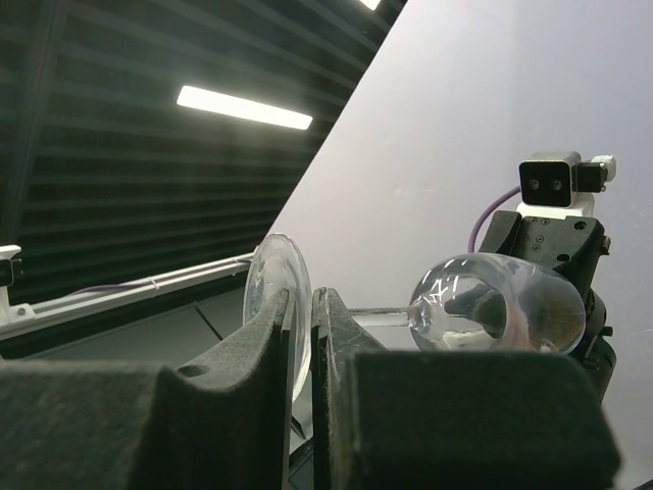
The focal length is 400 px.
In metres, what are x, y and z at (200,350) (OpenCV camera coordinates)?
(-1.062, 0.852, 3.351)

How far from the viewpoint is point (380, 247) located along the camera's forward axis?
92.4cm

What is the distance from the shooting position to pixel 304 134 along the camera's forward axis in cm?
307.2

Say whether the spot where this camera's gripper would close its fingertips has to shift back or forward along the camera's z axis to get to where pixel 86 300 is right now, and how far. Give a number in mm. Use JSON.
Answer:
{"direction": "forward", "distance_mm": 544}

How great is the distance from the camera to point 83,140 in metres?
1.877

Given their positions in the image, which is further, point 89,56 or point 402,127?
point 89,56

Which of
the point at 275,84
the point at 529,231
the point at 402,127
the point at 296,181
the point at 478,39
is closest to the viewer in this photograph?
the point at 529,231

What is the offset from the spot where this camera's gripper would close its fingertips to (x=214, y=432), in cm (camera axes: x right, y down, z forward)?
(-0.6, 0.7, -9.8)

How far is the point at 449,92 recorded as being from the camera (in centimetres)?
79.1

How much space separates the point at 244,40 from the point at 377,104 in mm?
1540

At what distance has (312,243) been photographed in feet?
3.356

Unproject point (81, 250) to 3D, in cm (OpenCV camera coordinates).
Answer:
(-146.3, 1.1, 236.4)

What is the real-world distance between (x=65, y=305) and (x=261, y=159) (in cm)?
237.6

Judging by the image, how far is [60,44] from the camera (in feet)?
5.035

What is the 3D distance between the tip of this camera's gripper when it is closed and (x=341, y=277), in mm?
846

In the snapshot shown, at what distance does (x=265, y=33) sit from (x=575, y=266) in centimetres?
226.4

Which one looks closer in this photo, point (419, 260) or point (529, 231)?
point (529, 231)

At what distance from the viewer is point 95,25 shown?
157.0 cm

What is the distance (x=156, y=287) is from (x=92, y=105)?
141.3 cm

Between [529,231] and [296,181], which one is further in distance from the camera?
[296,181]

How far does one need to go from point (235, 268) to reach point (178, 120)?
4.886 ft

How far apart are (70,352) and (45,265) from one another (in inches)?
34.45

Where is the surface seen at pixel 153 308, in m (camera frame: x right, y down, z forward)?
(-1.445, 0.498, 3.324)

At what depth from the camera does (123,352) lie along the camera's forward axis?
9.883 ft

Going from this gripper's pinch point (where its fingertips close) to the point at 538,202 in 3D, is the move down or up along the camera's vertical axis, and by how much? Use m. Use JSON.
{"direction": "up", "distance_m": 0.056}

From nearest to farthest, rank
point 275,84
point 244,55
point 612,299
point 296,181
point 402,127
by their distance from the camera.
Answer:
point 612,299, point 402,127, point 244,55, point 275,84, point 296,181

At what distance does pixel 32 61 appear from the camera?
5.074 feet
